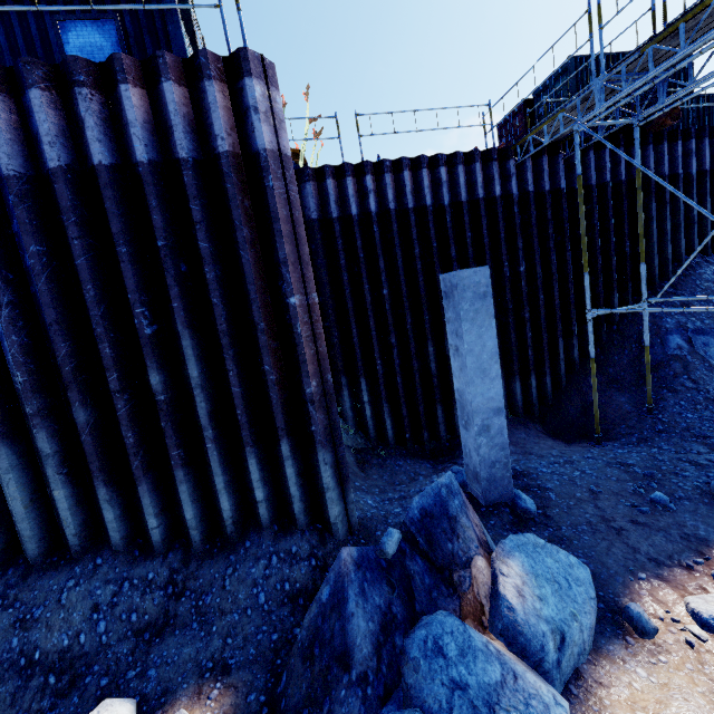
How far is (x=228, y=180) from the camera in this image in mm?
4719

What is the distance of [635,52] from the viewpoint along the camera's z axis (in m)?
6.24

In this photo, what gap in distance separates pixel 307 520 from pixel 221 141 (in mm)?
5493

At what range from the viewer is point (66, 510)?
480 centimetres

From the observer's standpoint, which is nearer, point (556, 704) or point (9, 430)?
point (556, 704)

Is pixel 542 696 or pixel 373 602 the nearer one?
pixel 542 696

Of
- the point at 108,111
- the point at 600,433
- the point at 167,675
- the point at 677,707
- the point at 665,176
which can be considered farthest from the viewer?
the point at 665,176

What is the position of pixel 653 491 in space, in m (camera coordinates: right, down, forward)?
(5.29, 2.40, 6.37)

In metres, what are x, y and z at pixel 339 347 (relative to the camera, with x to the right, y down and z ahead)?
(-0.45, -0.25, 9.30)

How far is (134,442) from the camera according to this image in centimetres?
488

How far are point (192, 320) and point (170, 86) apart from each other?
2924 millimetres

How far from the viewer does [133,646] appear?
173 inches

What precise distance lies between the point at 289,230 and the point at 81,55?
546 cm

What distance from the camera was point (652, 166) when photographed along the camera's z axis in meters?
10.4

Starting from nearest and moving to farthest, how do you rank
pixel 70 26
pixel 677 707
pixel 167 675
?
pixel 677 707 < pixel 167 675 < pixel 70 26

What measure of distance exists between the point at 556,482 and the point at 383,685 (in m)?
5.48

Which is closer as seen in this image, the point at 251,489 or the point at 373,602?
the point at 373,602

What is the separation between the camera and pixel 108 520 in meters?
4.92

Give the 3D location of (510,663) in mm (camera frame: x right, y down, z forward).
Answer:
(1294, 2583, 3012)

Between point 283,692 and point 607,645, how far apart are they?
350 cm

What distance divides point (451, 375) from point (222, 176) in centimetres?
744

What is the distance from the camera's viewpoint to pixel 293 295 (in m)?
5.04

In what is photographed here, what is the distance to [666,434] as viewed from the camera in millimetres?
8055
